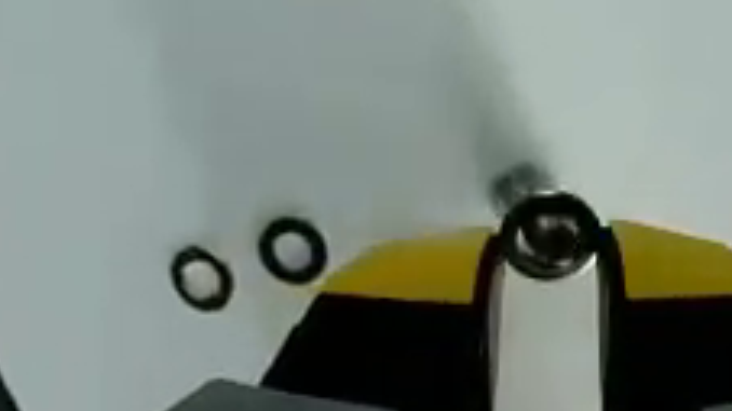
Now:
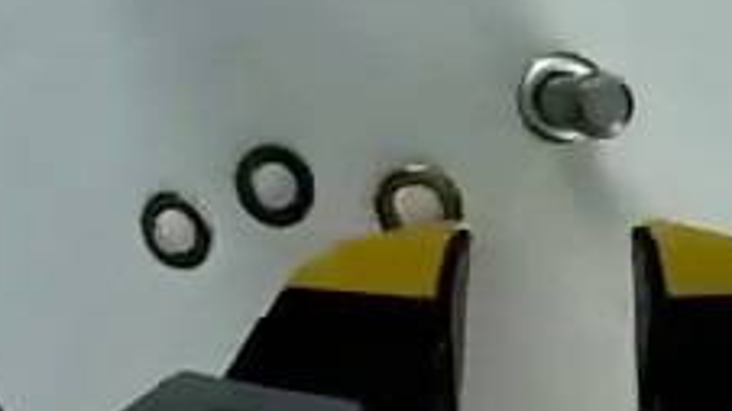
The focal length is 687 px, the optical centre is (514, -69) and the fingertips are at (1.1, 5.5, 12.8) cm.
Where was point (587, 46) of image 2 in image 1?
[574, 176]
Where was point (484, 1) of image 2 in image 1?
[488, 101]
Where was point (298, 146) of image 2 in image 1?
[314, 220]
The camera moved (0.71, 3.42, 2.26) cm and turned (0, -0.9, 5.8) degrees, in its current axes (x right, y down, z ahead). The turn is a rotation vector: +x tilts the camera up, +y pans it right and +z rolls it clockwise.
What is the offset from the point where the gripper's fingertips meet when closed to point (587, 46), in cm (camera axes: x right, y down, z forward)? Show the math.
Match in image 1: (574, 176)
Lens distortion: too large to triangulate
Depth by eye ~ 15.6 cm
Right of the camera = (x - centre x) * depth / focal length = (587 - 514) * 15.6 / 687 = 1.7 cm
Down from the camera = (y - centre y) * depth / focal length = (46 - (-69)) * 15.6 / 687 = 2.6 cm
From the fingertips = (right, down, depth) - fingertips = (1.7, 2.6, 15.6) - (1.1, 5.5, 12.8) = (0.6, -2.9, 2.8) cm
Would the fingertips close on that exact spot? no
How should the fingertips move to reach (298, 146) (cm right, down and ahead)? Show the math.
Match in image 1: (314, 220)
Lens distortion: too large to triangulate
Depth by eye ~ 14.7 cm
Right of the camera ~ -5.0 cm
Down from the camera ~ 5.0 cm
From the fingertips = (right, down, depth) - fingertips = (-5.0, 5.0, 14.7) - (1.1, 5.5, 12.8) = (-6.1, -0.5, 1.9) cm
Would the fingertips close on that exact spot? no
